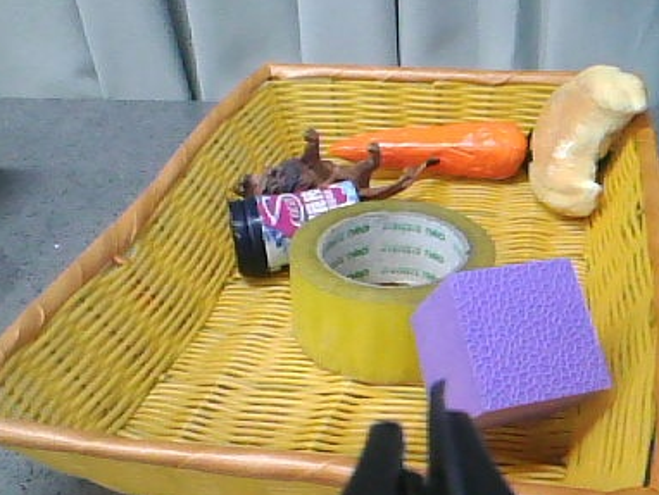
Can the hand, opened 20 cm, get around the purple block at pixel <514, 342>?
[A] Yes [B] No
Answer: A
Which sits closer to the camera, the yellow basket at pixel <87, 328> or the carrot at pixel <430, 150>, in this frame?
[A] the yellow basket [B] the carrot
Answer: A
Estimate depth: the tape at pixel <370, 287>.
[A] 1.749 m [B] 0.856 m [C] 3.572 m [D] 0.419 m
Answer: D
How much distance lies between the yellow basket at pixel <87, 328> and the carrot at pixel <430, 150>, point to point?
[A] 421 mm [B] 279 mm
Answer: B
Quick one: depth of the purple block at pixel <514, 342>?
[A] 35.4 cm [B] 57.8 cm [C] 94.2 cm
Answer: A
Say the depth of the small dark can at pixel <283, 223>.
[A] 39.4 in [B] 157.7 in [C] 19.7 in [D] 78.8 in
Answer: C
